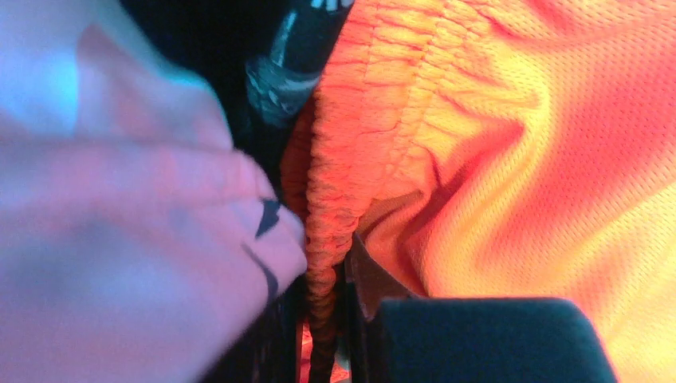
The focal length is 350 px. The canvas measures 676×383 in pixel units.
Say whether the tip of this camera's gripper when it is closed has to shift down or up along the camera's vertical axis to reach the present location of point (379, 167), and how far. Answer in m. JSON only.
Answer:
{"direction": "up", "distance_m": 0.027}

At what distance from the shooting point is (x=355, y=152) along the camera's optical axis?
10.8cm

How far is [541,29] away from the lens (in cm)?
10.9

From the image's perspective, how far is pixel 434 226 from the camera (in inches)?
5.01

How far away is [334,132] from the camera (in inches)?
4.02

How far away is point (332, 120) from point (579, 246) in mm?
103

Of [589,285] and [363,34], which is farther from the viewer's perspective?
[589,285]

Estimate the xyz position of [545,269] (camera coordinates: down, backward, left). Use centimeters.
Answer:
(2.9, -13.0, -7.8)

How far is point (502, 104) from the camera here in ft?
0.382

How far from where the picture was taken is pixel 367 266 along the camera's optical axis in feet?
0.326

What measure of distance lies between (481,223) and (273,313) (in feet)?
0.302

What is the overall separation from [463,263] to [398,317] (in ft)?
0.358

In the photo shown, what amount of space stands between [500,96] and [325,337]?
9.6 centimetres

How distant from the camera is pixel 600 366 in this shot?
0.030 meters

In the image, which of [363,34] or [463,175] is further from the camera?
[463,175]

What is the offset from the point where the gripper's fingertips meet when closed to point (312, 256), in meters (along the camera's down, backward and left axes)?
(-0.001, 0.052, 0.002)

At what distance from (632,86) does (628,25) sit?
0.018 m

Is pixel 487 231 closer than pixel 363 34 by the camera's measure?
No

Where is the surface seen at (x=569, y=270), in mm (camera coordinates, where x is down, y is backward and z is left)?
(29, -130, -87)

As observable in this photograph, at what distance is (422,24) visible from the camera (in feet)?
0.344

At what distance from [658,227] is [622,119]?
43 millimetres

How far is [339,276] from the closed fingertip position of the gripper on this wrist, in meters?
0.048

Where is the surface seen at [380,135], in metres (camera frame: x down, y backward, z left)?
(-0.019, -0.111, -0.013)

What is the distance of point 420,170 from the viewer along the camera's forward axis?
12.9 centimetres
